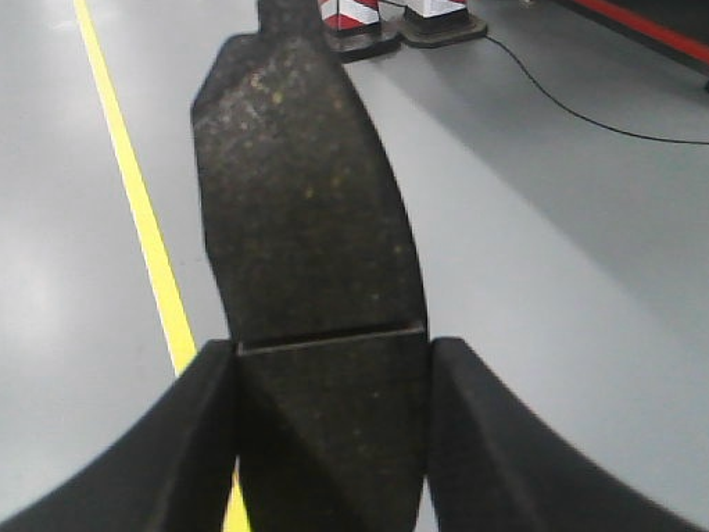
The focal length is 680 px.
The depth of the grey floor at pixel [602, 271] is one hundred sixty-seven centimetres.
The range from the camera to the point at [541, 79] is two hundred forty-six centimetres.
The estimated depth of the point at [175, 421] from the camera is nine centimetres.
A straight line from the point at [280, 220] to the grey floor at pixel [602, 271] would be one hundred sixty-seven centimetres long.
